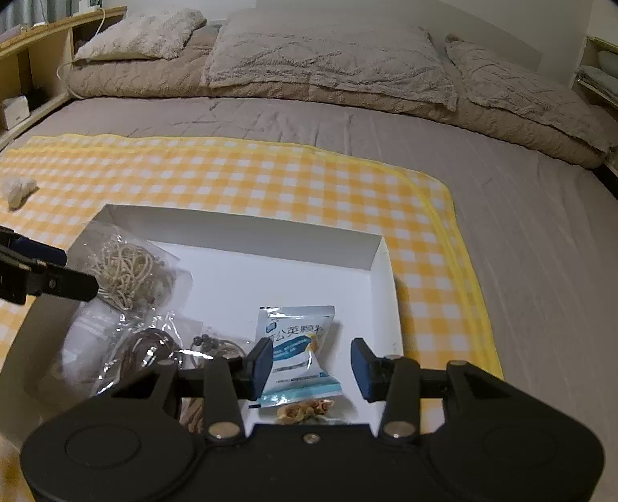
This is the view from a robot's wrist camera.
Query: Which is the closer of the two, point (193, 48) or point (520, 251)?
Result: point (520, 251)
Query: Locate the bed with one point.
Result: (529, 240)
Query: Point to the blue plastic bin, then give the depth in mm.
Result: Not in the image
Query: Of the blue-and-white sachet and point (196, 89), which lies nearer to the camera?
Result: blue-and-white sachet
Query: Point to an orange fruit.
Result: Orange fruit not found
